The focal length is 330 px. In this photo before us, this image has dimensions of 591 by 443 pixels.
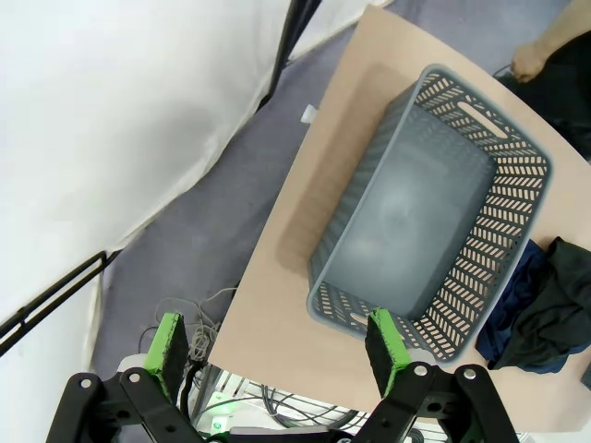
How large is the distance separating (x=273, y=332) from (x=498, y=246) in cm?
34.3

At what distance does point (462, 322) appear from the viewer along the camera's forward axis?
0.395 m

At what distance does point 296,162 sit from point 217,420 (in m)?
0.581

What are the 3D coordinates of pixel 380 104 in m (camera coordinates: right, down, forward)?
(0.118, -0.164, 0.433)

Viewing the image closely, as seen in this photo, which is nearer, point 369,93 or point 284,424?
point 369,93

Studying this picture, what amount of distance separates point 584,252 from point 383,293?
424mm

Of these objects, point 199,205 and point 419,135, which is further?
point 199,205

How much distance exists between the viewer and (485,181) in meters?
0.456

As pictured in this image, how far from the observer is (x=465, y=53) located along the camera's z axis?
1.282 metres

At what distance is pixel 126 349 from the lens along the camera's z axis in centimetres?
132.5

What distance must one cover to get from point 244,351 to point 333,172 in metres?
0.296

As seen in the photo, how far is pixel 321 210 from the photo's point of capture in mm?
453

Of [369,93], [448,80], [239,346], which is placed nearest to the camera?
[448,80]

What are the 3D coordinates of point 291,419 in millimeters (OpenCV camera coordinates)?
(-9, 431, 650)

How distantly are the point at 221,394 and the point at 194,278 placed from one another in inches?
27.45

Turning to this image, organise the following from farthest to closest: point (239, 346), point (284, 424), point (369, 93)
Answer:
point (284, 424) → point (239, 346) → point (369, 93)

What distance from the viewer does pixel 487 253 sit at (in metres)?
0.411

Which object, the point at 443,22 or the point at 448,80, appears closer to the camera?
the point at 448,80

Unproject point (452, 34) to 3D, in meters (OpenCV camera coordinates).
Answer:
(0.730, -0.880, 1.265)

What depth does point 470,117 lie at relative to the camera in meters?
0.376

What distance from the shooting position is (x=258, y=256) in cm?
45.9

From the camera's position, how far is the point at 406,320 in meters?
0.476

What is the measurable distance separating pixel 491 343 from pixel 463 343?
7.22 inches
